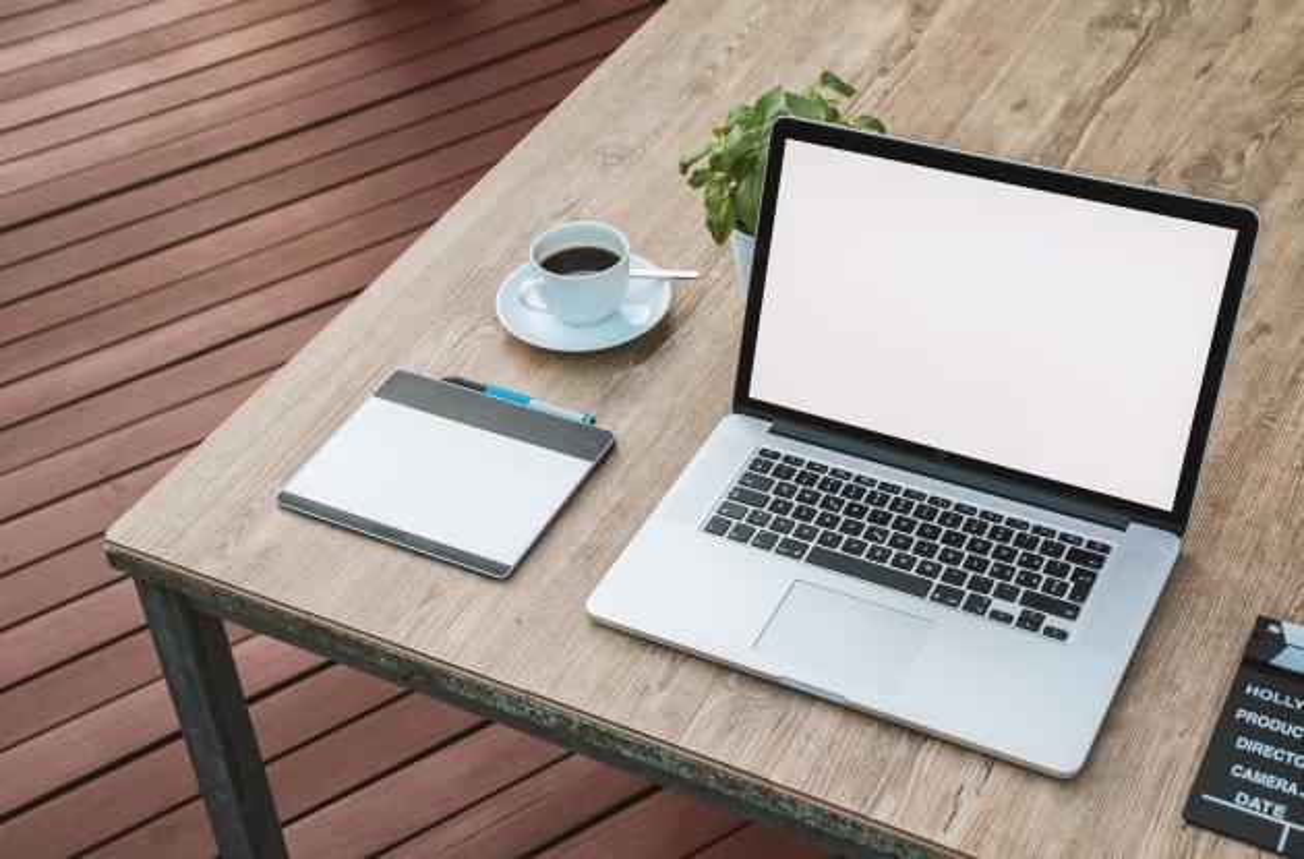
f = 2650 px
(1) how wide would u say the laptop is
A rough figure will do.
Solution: 0.3 metres
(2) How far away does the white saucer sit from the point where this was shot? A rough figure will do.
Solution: 2.1 metres
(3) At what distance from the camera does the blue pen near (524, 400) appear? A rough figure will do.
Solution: 2.0 metres
